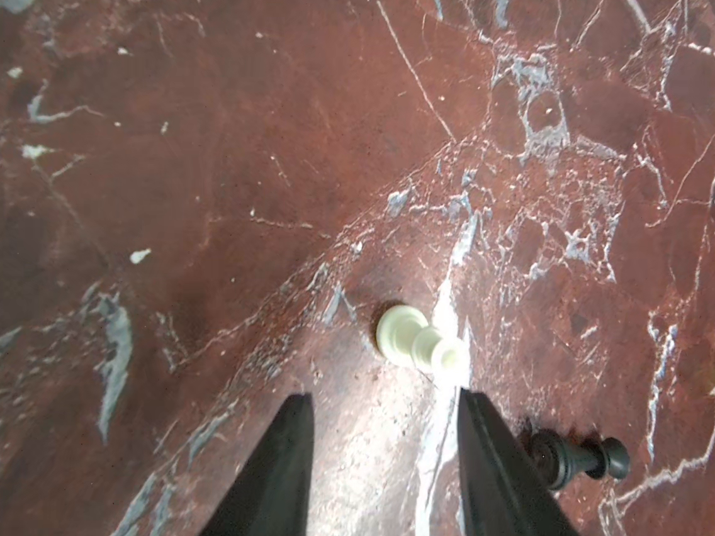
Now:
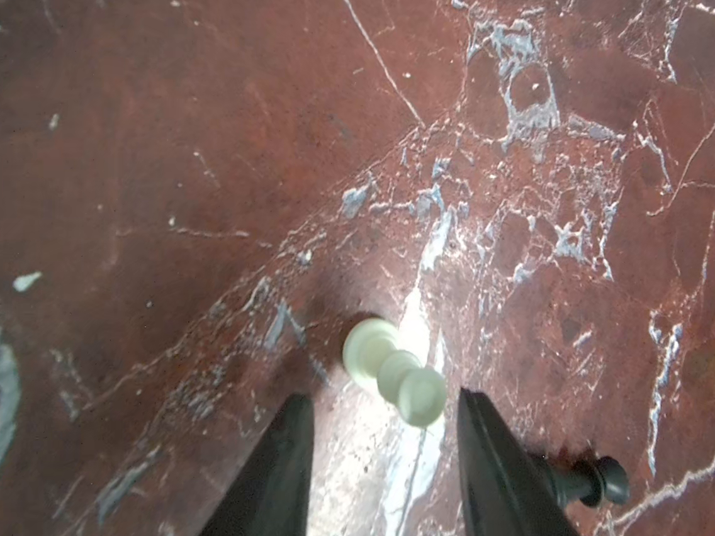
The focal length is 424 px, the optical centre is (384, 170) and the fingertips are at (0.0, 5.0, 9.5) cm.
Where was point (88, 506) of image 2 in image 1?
[181, 445]
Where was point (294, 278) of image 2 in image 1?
[348, 265]
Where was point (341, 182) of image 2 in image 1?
[387, 186]
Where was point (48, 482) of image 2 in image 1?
[151, 423]
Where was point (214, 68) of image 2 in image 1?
[288, 88]
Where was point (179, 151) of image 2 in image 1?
[259, 155]
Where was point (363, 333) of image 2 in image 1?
[394, 317]
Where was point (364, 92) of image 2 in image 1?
[406, 111]
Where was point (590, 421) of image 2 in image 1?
[595, 406]
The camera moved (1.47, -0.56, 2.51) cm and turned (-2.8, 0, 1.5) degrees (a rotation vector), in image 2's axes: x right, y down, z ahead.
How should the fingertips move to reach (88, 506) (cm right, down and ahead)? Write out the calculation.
In image 1: (181, 445)
Lens distortion: small
With the camera's turn undone = (181, 445) rotated by (2.8, 0, -1.5) degrees = (194, 421)
Parallax in x = 194 − 88 = 106 px
Pixels from centre = 194 − 384 = -190 px
Depth = (focal length × move right − pixels from centre × move ahead) / parallax = (424 × 1.47 − (-190) × 2.51) / 106 = (623.28 − (-476.9)) / 106 = 1100.18 / 106 = 10.4 cm
Right of the camera ≈ -7.3 cm
Down from the camera ≈ 7.7 cm
Offset = (right, down, depth) − fingertips = (-7.3, 7.7, 10.4) − (0.0, 5.0, 9.5) = (-7.3, 2.7, 0.9) cm
Is that point where the fingertips would close? no
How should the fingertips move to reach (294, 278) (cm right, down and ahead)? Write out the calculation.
In image 1: (348, 265)
Lens distortion: small
With the camera's turn undone = (348, 265) rotated by (2.8, 0, -1.5) degrees = (351, 244)
Parallax in x = 351 − 294 = 57 px
Pixels from centre = 351 − 384 = -33 px
Depth = (focal length × move right − pixels from centre × move ahead) / parallax = (424 × 1.47 − (-33) × 2.51) / 57 = (623.28 − (-82.83)) / 57 = 706.11 / 57 = 12.4 cm
Right of the camera ≈ -2.6 cm
Down from the camera ≈ 3.0 cm
Offset = (right, down, depth) − fingertips = (-2.6, 3.0, 12.4) − (0.0, 5.0, 9.5) = (-2.6, -2.0, 2.9) cm
Is that point where the fingertips would close? no
